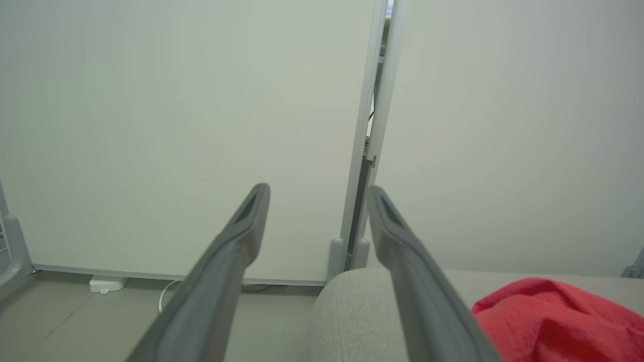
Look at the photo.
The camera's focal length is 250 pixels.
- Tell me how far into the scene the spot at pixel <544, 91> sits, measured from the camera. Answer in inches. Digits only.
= 25.1
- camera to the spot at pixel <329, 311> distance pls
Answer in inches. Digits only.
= 15.1
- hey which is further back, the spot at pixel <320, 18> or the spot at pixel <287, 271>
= spot at pixel <287, 271>
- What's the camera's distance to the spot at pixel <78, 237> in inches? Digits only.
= 26.8
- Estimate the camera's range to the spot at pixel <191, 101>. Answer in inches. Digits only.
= 23.5
